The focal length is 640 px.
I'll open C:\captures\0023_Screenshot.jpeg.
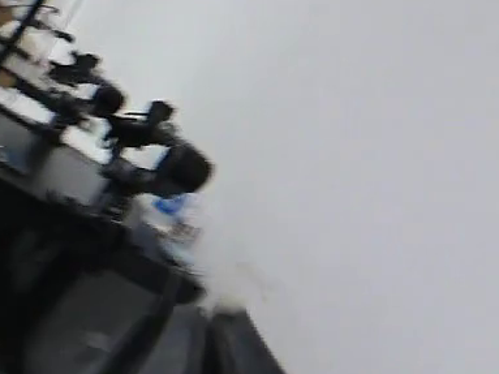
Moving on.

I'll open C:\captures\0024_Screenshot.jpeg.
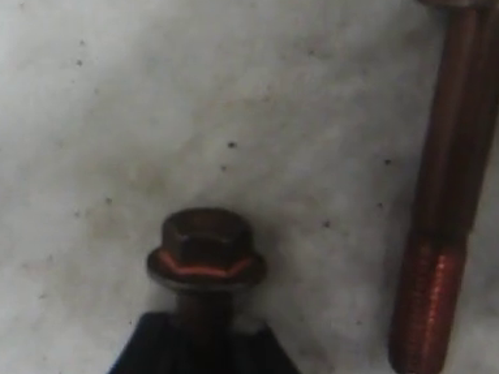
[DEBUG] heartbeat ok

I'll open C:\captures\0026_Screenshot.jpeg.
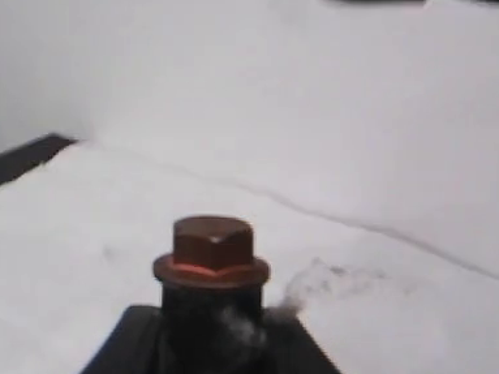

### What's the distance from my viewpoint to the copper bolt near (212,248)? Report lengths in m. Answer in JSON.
{"value_m": 0.10}

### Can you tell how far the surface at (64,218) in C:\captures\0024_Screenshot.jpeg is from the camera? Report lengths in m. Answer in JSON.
{"value_m": 0.11}

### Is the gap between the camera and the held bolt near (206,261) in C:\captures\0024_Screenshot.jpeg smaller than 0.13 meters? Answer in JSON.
{"value": true}

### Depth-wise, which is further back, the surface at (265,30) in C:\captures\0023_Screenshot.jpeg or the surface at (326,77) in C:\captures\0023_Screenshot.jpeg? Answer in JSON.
{"value": "surface at (265,30) in C:\\captures\\0023_Screenshot.jpeg"}

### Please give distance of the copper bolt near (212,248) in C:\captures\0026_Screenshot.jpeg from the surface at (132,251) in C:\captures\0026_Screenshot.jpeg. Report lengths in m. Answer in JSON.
{"value_m": 0.58}

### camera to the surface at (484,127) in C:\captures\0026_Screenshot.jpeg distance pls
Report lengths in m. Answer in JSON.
{"value_m": 0.62}

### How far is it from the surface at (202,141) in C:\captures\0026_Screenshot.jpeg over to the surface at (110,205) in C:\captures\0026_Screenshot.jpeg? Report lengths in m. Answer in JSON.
{"value_m": 0.13}

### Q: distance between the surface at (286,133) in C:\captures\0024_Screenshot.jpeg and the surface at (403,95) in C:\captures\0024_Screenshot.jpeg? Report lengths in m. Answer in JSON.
{"value_m": 0.02}

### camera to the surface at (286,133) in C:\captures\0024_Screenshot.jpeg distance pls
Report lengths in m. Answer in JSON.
{"value_m": 0.11}

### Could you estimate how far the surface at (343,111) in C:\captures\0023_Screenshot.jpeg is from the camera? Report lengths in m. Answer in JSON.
{"value_m": 1.33}

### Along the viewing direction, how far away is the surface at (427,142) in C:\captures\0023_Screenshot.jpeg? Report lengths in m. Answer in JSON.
{"value_m": 1.11}

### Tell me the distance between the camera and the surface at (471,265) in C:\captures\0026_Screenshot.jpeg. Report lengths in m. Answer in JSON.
{"value_m": 0.68}

